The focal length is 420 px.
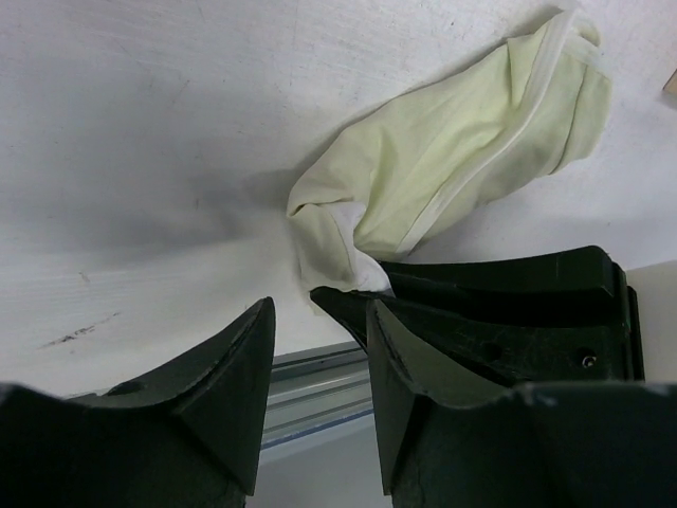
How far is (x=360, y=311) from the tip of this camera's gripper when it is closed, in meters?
0.04

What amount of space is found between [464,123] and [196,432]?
0.17 m

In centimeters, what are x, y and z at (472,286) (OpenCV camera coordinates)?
(6.1, 1.2, 18.5)

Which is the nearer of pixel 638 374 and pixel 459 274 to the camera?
pixel 638 374

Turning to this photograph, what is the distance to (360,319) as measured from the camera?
0.613 ft

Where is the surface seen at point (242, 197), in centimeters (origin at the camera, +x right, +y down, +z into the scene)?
(-3.6, -2.4, 16.2)

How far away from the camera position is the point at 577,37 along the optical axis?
182 millimetres

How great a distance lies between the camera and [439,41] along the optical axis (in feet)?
0.53

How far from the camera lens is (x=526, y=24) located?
0.583 ft

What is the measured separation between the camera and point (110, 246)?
146mm

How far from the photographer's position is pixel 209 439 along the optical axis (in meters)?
0.07

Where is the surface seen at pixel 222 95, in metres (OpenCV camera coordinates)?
(-0.037, -0.052, 0.133)

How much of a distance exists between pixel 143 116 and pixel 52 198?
0.04 meters

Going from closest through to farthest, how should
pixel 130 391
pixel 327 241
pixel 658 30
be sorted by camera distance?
pixel 130 391, pixel 327 241, pixel 658 30

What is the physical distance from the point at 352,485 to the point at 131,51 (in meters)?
0.50

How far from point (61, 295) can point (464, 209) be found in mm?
192

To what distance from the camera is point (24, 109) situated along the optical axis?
11.0 centimetres

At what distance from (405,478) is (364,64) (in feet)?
0.44

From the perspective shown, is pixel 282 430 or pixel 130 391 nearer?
pixel 130 391

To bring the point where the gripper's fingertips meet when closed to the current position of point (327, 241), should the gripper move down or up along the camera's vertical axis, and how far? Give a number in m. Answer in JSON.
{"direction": "up", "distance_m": 0.024}

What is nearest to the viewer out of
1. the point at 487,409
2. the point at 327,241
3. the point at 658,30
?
the point at 487,409

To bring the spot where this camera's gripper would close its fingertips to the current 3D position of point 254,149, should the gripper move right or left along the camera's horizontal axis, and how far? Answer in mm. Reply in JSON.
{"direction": "left", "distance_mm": 25}

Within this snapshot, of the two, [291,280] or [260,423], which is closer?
[260,423]

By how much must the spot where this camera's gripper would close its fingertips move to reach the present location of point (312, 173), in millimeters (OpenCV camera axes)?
(-4, -51, 15)

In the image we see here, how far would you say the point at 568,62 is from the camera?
0.616 ft

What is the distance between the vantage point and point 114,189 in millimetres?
135

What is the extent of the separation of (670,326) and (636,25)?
16.1 cm
